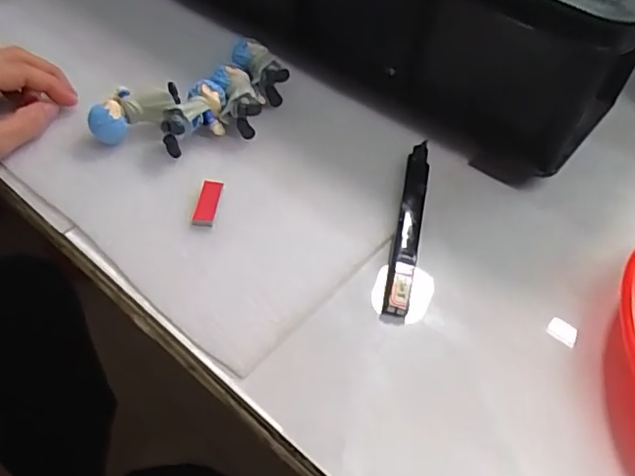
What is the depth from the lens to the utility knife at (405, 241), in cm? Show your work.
Edge pixels: (422, 141), (393, 317)
True size across the line of sight ≈ 11.2 cm
Apparent size = √((422 - 393)² + (317 - 141)²) = 178 px
Focal length ≈ 570 px
Depth = focal length · true size / apparent size = 570 · 11.2 / 178 = 35.9 cm
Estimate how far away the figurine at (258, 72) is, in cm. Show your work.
Edge pixels: (232, 48), (282, 100)
True size across the line of sight ≈ 5.5 cm
Apparent size = √((282 - 232)² + (100 - 48)²) = 72 px
Depth = focal length · true size / apparent size = 570 · 5.5 / 72 = 43.5 cm
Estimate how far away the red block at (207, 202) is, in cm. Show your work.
Edge pixels: (214, 180), (200, 225)
True size across the line of sight ≈ 3.0 cm
Apparent size = √((214 - 200)² + (225 - 180)²) = 47 px
Depth = focal length · true size / apparent size = 570 · 3.0 / 47 = 36.4 cm
